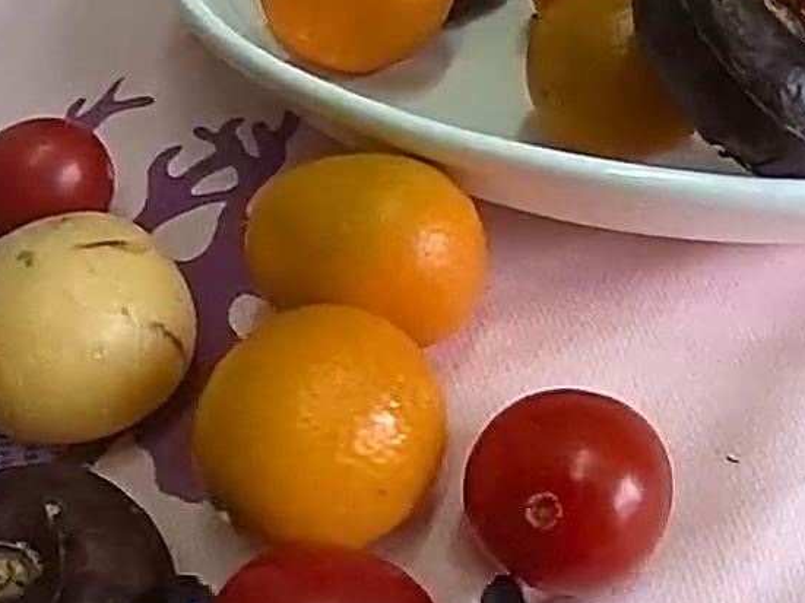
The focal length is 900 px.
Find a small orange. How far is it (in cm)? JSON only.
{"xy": [380, 234], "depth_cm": 13.7}
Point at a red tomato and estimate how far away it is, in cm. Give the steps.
Position in the image: (566, 478)
Edge pixels: (463, 490), (671, 490)
Size in pixels = 671 - 463 = 208 px
Actual size ≈ 2.8 cm
Distance from the camera = focal length * actual size / size in pixels = 900 * 2.8 / 208 = 12.1 cm
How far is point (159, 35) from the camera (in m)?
0.237
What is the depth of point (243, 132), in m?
0.206
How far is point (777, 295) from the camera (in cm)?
16.0
